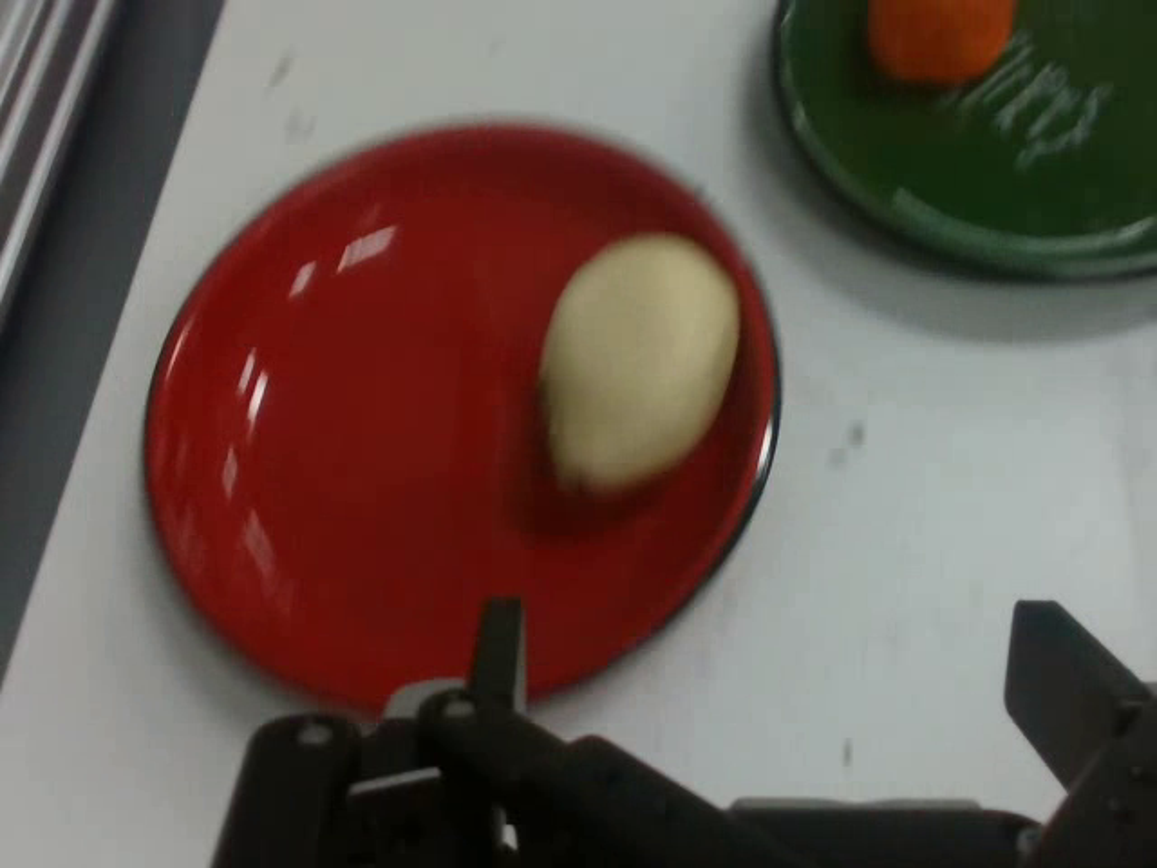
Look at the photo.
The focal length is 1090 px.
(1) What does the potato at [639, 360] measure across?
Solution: 6.8 cm
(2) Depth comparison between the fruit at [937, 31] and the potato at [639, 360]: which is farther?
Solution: the fruit
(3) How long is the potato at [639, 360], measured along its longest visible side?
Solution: 10.0 cm
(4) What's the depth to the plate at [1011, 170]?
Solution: 45.7 cm
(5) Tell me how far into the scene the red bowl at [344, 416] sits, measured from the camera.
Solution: 45.0 cm
